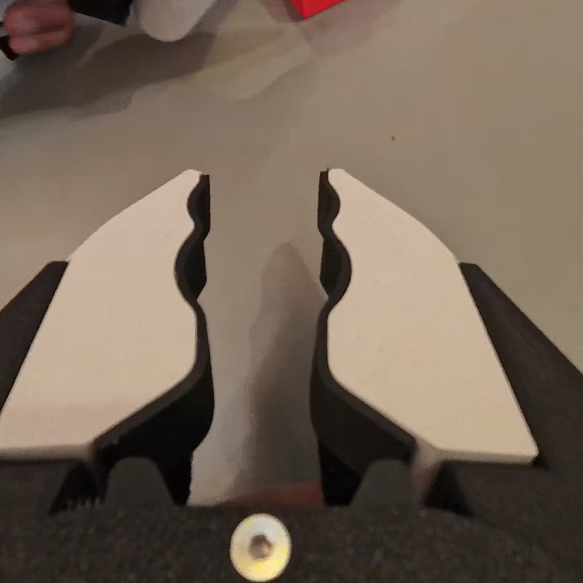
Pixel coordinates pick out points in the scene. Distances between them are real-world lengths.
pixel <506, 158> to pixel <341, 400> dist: 0.15m.
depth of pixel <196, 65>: 0.22m.
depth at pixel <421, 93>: 0.19m.
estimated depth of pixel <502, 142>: 0.18m.
